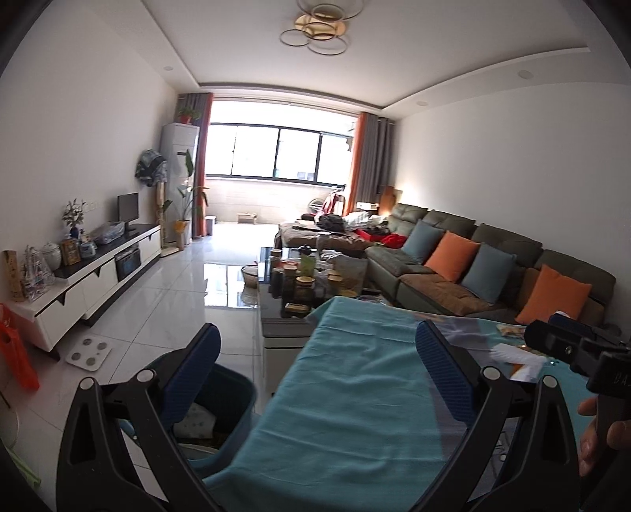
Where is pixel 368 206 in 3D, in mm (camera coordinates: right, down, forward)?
(803, -761, 3738)

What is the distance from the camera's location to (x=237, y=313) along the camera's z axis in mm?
1750

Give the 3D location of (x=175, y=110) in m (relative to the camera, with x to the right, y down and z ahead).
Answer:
(-2.260, -2.295, 2.843)

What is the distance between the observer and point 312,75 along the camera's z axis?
2.50 meters

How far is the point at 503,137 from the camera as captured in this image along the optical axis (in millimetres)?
1645

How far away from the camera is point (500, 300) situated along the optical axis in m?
1.36

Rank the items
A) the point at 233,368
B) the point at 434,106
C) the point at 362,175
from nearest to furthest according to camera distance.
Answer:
1. the point at 233,368
2. the point at 434,106
3. the point at 362,175

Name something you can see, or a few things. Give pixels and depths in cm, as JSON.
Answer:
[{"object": "white paper", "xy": [512, 352], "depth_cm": 30.3}, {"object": "dark teal bin", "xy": [233, 398], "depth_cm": 33.0}, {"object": "tiled floor", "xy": [158, 307], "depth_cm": 157.7}]

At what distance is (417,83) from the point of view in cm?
221.6

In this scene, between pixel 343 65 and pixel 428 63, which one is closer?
pixel 428 63

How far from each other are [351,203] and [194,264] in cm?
258.9

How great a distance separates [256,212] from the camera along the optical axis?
4.99m

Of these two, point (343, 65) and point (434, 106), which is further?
point (434, 106)

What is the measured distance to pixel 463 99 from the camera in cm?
209.9

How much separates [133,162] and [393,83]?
3.31 m

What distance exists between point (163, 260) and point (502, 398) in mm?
3126

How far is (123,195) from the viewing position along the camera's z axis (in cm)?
186.6

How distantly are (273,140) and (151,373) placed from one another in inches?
211.60
